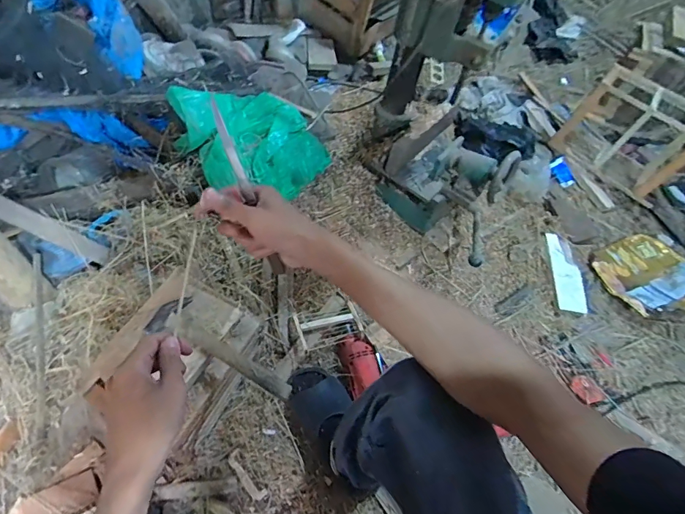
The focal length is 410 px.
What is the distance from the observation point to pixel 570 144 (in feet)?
4.74

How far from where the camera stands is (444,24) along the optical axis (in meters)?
0.79

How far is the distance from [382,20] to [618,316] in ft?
4.03

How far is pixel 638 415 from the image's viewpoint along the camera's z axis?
3.077 ft

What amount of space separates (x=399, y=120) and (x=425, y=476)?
0.81 meters

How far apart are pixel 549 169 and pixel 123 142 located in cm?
115.4

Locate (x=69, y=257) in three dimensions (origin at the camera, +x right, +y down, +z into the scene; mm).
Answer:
(-597, 1, 854)

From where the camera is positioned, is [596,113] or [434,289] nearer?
[434,289]

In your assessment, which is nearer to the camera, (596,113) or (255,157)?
(255,157)

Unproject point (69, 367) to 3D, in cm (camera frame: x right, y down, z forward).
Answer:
(-50.8, 20.6, 72.4)

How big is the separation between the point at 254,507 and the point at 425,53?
3.078 feet

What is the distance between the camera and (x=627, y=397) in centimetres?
95.6

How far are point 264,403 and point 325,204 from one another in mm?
516

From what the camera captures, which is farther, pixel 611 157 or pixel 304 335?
pixel 611 157

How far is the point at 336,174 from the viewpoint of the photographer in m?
1.11

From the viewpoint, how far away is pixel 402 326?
0.38 m

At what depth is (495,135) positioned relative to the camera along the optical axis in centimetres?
119.9

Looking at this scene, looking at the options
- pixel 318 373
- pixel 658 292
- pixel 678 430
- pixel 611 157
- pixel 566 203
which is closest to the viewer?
pixel 318 373

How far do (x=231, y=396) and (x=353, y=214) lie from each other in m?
0.53

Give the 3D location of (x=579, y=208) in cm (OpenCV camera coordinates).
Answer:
(70.6, -14.5, 129.0)

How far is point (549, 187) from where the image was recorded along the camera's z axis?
1.25 meters

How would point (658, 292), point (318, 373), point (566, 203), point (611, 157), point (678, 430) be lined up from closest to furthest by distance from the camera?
point (318, 373)
point (678, 430)
point (658, 292)
point (566, 203)
point (611, 157)

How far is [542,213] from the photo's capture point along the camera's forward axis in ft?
3.96
